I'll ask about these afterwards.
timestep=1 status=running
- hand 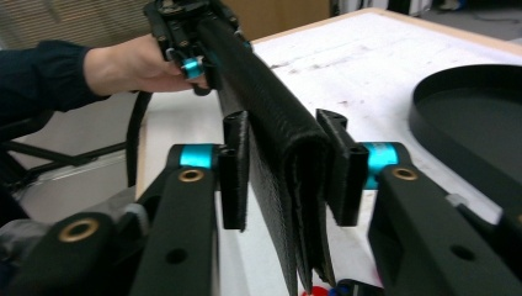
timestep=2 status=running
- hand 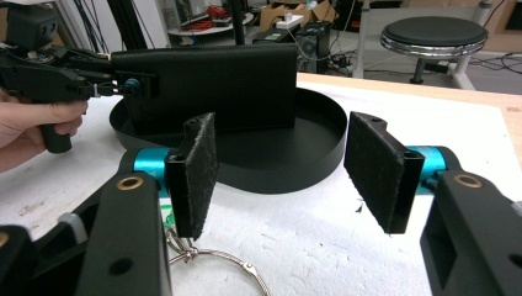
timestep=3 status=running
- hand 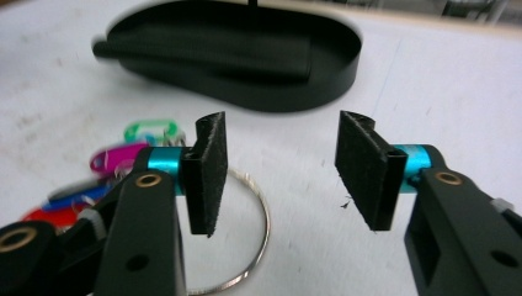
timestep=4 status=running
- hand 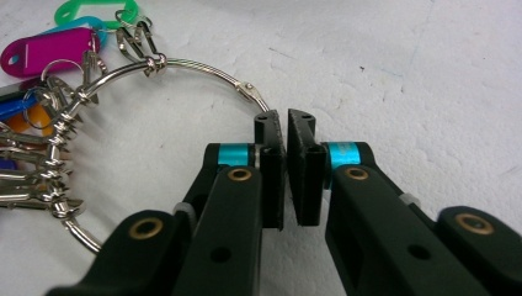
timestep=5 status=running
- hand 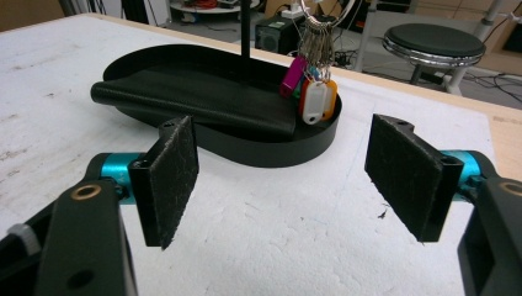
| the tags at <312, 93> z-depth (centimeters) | 27.0 |
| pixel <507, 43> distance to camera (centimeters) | 183.2 |
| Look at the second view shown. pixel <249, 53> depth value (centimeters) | 27.0 |
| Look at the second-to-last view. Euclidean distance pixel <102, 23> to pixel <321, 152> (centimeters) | 13.5 |
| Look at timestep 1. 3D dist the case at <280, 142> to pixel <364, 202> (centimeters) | 16.4 |
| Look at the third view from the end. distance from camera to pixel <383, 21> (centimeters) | 34.0 |
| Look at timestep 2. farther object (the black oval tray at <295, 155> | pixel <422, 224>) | black oval tray at <295, 155> |
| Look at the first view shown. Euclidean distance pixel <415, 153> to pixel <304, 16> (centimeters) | 189.2 |
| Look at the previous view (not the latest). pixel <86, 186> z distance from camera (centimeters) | 10.7 |
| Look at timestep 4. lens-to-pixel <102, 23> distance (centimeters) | 13.8 |
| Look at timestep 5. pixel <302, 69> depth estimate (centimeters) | 28.3 |
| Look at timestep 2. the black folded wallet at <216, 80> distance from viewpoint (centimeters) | 28.4 |
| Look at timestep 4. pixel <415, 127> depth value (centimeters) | 11.4 |
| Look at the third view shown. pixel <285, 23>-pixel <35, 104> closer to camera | pixel <35, 104> |
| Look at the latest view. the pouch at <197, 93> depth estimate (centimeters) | 26.9 |
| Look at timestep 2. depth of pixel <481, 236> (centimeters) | 5.3 |
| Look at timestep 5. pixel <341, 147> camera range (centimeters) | 27.1 |
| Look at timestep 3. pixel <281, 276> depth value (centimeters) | 14.3 |
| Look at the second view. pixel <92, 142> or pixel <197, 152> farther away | pixel <92, 142> |
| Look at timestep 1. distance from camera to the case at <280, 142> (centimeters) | 8.7 |
